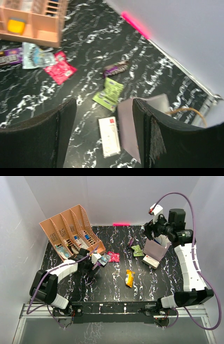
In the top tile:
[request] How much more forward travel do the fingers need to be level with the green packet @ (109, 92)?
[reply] Roughly 209 millimeters ahead of the tips.
